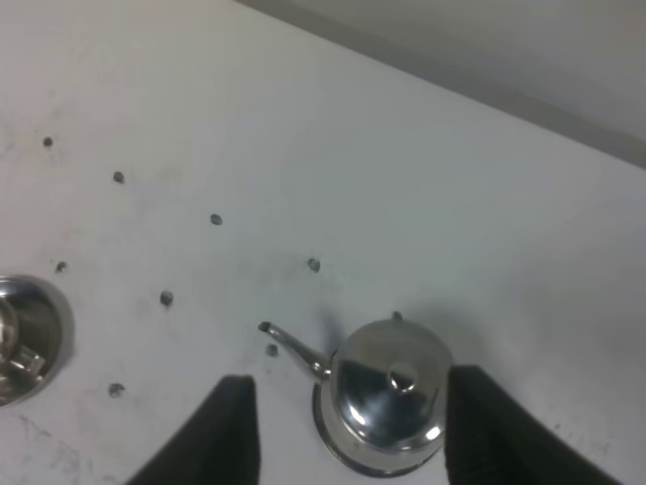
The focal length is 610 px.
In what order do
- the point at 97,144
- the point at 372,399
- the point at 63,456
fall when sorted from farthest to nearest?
the point at 97,144
the point at 63,456
the point at 372,399

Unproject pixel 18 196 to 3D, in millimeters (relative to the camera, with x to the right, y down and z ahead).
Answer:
(-237, -36, 481)

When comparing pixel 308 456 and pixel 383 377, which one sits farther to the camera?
pixel 308 456

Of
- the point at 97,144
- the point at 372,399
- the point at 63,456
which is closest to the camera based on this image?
the point at 372,399

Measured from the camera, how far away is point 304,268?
46.5 cm

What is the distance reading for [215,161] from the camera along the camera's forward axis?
0.497m

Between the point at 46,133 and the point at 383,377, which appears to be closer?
the point at 383,377

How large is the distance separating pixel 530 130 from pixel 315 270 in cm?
21.7

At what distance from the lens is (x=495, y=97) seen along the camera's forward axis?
0.567 meters

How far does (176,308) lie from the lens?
450 millimetres

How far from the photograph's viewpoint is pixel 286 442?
41.8 cm

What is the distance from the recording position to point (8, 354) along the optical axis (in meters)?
0.412

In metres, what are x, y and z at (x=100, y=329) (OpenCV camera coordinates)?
(-0.161, 0.062, 0.443)

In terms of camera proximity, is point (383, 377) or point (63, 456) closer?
point (383, 377)

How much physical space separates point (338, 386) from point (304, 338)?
11.2cm

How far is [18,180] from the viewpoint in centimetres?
48.6

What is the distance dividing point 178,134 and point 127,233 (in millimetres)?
93

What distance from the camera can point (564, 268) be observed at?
471 millimetres

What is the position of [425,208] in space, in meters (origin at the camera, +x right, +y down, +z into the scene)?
(0.079, -0.028, 0.486)

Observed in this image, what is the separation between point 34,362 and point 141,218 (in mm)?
127

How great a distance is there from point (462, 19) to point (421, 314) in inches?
9.79

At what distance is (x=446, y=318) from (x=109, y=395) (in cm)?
24.4

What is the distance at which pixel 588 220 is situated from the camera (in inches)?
19.15
